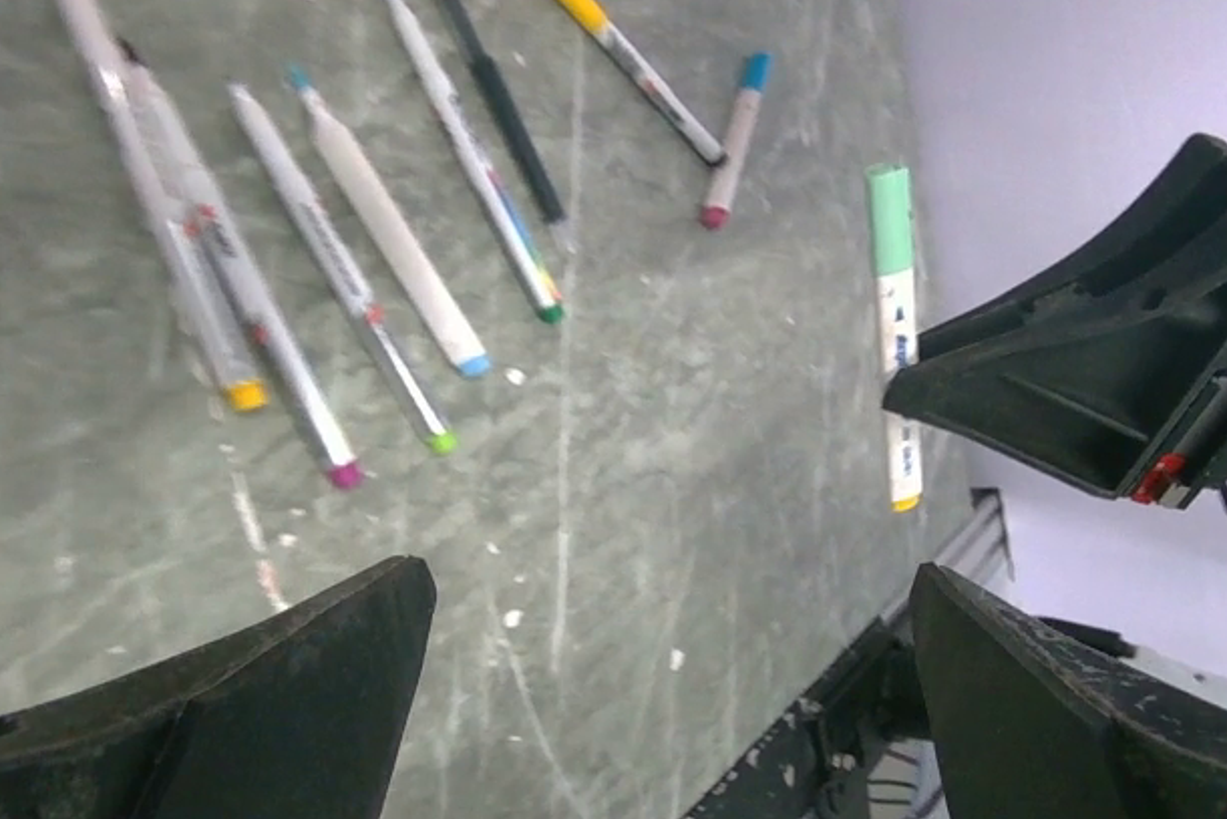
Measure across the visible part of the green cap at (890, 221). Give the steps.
Actual size ≈ 3.0 cm
Endpoints: (888, 165), (893, 271)
Size in pixels = √((893 - 888)² + (271 - 165)²) = 106 px
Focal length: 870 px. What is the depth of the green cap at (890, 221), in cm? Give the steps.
Depth = focal length × actual size / size in pixels = 870 × 3.0 / 106 = 24.6 cm
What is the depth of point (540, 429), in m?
0.36
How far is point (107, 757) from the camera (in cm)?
6.9
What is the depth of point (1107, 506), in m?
0.77
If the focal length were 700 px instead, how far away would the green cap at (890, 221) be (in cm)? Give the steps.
Depth = focal length × actual size / size in pixels = 700 × 3.0 / 106 = 19.8 cm
